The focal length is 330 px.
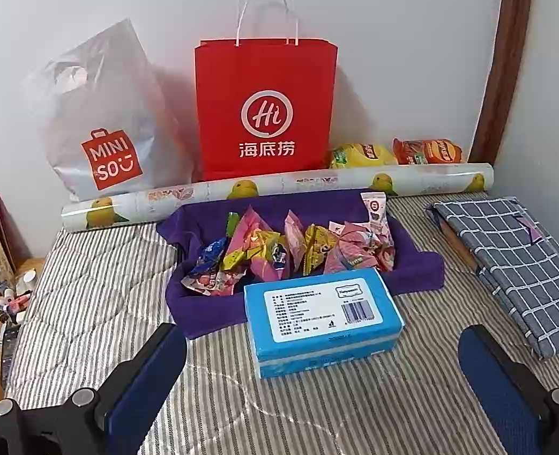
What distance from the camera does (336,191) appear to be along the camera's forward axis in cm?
55.6

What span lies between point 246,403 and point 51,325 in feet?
0.960

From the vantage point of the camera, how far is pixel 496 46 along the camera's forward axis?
0.594 metres

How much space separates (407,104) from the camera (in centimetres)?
67.7

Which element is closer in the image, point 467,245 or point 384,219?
point 384,219

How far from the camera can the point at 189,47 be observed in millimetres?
537

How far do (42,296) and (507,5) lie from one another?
1.103 metres

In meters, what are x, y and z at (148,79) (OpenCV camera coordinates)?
(-0.211, -0.229, 0.452)

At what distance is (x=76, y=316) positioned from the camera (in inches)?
14.87

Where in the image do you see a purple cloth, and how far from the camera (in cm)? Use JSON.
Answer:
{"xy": [413, 271], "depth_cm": 40.3}

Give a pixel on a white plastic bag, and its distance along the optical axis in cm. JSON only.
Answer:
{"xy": [103, 122], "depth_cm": 43.5}

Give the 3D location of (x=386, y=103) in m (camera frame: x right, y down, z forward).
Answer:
(0.231, -0.279, 0.671)

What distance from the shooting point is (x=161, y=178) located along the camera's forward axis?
52.7cm

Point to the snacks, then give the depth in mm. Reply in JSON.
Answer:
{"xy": [296, 245], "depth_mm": 418}

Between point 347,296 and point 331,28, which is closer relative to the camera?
point 347,296

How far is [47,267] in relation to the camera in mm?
443

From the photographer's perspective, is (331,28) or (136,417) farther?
(331,28)

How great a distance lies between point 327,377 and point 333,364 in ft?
0.065

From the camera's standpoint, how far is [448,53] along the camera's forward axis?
61.0 centimetres

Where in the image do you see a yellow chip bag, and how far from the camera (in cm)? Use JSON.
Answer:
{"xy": [363, 155], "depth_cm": 64.2}

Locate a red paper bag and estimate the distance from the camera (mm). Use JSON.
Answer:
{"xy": [266, 107], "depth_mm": 509}

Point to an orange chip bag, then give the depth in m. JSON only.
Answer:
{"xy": [427, 151], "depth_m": 0.674}

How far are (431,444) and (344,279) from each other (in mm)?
207
